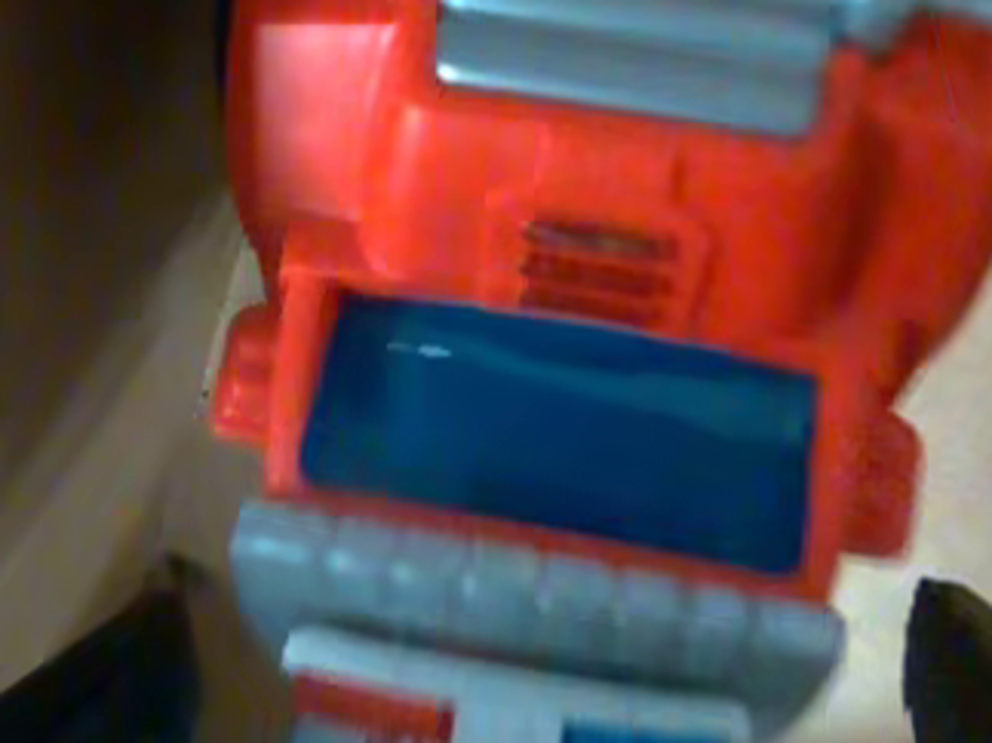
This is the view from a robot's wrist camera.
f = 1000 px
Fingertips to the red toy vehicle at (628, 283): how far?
0.045 meters.

